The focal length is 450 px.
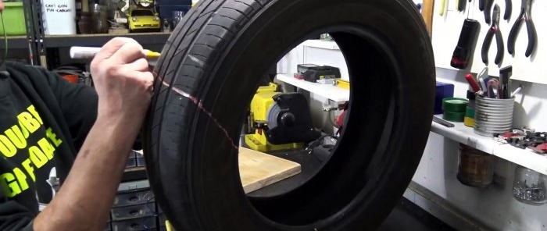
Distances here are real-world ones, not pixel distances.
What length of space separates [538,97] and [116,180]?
3.10 ft

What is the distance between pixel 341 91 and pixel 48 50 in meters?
1.67

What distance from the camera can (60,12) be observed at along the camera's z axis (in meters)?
2.04

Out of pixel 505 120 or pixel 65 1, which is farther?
pixel 65 1

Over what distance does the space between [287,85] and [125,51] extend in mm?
1506

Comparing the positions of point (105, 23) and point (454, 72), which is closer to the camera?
point (454, 72)

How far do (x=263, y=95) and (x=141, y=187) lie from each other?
82 cm

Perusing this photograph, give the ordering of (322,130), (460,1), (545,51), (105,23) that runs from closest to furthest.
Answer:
(545,51) → (460,1) → (322,130) → (105,23)

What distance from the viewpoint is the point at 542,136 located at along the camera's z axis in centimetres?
100

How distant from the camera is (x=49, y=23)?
2.04 m

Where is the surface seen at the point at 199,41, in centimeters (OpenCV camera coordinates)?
(-10, -10, 62)

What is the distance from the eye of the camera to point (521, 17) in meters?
1.05

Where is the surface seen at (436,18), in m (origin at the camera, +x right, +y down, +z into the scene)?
(0.47, -0.28, 1.30)

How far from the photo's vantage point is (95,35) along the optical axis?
2.07 m

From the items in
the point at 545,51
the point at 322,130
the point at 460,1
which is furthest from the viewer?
the point at 322,130

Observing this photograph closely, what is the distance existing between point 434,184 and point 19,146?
1.11 m

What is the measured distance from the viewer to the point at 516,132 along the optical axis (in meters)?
1.07

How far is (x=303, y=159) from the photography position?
158 centimetres

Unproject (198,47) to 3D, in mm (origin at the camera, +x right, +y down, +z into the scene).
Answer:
(-103, -92, 619)

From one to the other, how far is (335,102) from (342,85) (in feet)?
0.46

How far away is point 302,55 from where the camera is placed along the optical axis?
2.14 m

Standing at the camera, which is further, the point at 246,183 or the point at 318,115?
the point at 318,115

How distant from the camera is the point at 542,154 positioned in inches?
36.4
